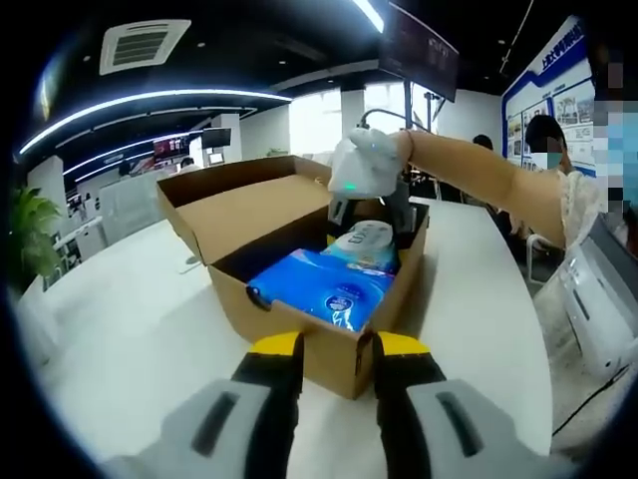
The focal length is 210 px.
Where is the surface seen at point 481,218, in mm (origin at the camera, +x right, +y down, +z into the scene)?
(493, -83, 569)

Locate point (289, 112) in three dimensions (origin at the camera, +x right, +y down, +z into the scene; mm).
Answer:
(-1100, -3208, 4344)

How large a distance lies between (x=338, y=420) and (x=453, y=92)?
51.88 inches

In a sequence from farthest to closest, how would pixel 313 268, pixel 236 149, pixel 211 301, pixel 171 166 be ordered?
pixel 236 149
pixel 171 166
pixel 211 301
pixel 313 268

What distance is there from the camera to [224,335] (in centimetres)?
20.3

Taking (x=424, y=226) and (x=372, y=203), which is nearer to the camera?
(x=424, y=226)

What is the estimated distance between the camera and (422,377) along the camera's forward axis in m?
0.065

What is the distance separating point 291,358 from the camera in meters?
0.085

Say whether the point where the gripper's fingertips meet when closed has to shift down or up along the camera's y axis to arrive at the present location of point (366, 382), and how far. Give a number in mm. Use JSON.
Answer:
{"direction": "down", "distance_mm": 67}

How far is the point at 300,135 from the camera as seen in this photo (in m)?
4.561

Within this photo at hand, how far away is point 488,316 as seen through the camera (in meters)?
0.205

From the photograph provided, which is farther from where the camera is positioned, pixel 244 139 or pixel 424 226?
pixel 244 139

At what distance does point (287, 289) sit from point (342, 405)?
0.118 m

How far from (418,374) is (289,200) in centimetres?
29.5

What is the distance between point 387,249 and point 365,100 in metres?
4.543

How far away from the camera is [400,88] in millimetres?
3187

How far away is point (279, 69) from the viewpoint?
282.5cm

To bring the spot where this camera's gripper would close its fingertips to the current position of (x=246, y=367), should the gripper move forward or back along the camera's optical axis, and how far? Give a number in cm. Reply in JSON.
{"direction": "back", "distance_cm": 5.0}

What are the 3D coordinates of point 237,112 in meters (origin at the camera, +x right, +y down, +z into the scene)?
(-2.602, -3.516, 4.396)

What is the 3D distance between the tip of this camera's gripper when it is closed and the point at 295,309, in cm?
2.3

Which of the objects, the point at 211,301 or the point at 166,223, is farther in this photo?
the point at 166,223

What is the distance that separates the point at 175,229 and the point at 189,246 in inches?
1.68

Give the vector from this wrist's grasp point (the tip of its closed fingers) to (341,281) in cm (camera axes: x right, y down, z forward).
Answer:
(0.9, -1.4, 7.1)

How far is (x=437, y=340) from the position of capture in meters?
0.190

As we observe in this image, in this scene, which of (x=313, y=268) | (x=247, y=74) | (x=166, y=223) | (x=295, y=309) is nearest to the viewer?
(x=295, y=309)

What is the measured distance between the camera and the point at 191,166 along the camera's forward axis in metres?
2.102

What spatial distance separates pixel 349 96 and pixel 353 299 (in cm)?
481.3
